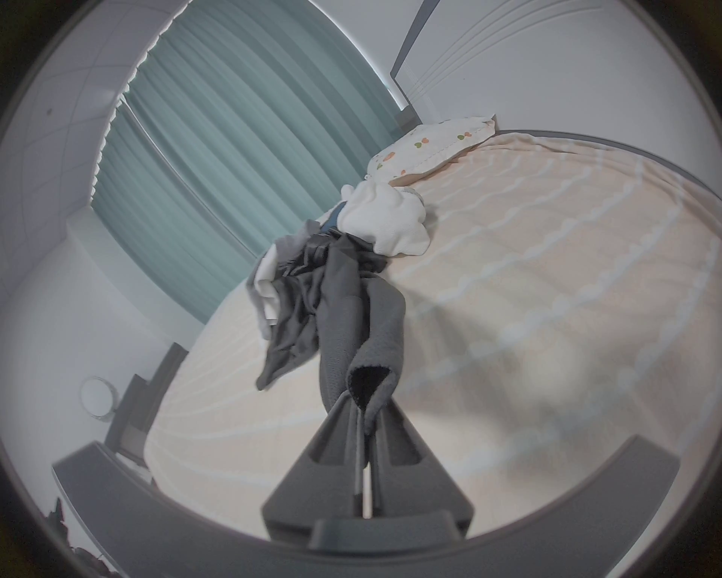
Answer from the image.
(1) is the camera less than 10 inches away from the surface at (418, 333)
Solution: Yes.
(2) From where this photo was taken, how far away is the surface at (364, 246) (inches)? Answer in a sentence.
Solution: The camera's distance to the surface at (364, 246) comes out to 12.8 inches.
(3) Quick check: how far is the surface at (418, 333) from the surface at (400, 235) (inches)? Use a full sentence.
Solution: A straight line from the surface at (418, 333) to the surface at (400, 235) would be 5.9 inches long.
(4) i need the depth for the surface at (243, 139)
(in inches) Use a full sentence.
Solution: Measured from the camera, the surface at (243, 139) is 43.7 inches away.
